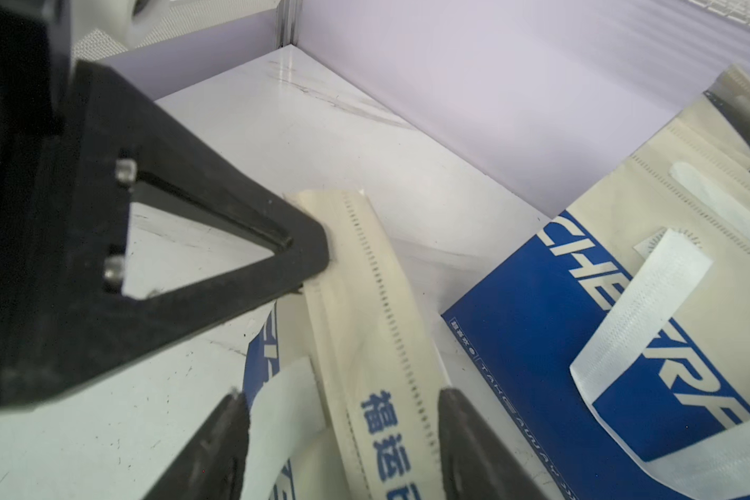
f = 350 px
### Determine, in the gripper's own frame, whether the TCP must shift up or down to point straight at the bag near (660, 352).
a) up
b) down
b)

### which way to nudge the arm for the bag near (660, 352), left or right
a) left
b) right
b)

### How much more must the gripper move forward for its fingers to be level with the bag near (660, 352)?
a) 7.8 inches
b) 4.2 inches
b)

